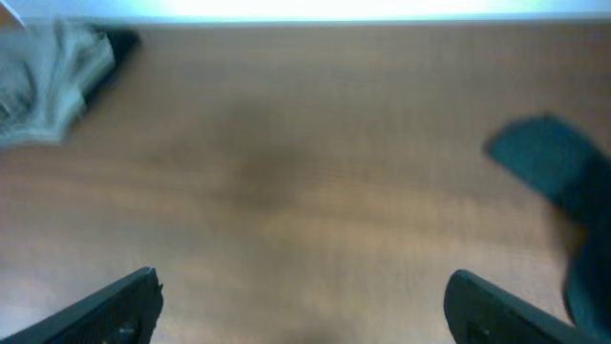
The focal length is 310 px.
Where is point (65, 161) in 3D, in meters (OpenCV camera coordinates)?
(-0.454, -0.017, 0.586)

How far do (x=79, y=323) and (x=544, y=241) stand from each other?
488 millimetres

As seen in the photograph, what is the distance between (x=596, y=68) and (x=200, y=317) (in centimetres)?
74.3

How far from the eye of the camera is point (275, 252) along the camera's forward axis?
0.435 metres

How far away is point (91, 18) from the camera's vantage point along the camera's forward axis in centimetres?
83.4

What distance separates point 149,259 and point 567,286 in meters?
0.548

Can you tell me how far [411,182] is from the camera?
46.2 centimetres

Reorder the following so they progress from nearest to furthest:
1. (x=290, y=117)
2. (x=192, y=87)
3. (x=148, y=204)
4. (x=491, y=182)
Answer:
(x=491, y=182)
(x=148, y=204)
(x=290, y=117)
(x=192, y=87)

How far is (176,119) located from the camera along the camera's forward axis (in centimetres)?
60.4

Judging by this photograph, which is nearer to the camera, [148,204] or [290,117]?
[148,204]

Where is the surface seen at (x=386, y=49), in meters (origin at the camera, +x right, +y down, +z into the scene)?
(0.169, -0.246, 0.625)

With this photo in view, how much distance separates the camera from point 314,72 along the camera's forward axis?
61.9 cm

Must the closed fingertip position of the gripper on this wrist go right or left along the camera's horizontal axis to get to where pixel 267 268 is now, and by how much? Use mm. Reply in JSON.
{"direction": "left", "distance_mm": 48}

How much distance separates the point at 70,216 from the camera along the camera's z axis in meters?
0.517

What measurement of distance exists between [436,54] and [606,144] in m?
0.301

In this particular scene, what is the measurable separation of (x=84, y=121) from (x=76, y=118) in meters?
0.025

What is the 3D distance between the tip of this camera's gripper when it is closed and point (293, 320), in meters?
0.329

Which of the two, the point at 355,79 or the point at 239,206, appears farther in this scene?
the point at 355,79

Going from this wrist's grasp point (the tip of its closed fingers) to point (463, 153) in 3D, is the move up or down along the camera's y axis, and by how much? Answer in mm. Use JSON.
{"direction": "up", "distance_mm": 62}

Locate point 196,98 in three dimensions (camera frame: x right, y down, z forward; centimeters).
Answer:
(-21.6, -14.6, 62.7)

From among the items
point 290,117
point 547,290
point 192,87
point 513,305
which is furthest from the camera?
point 192,87

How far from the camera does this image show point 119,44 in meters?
0.705

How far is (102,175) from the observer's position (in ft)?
1.819

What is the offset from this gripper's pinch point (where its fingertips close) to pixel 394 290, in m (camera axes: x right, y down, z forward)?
(0.116, 0.115, 0.293)

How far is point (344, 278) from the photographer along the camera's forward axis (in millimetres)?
404

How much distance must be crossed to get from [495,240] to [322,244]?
22.8cm
